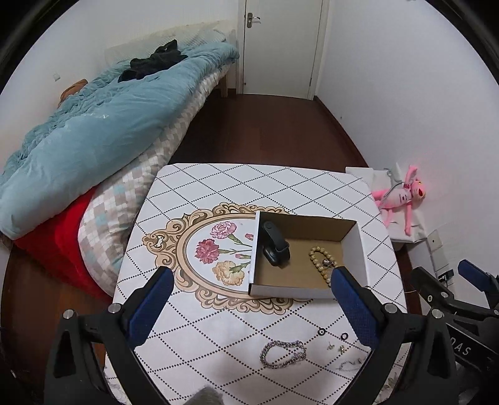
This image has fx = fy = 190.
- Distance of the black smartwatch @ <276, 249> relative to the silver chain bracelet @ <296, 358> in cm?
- 17.9cm
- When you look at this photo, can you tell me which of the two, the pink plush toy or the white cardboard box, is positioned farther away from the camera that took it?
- the pink plush toy
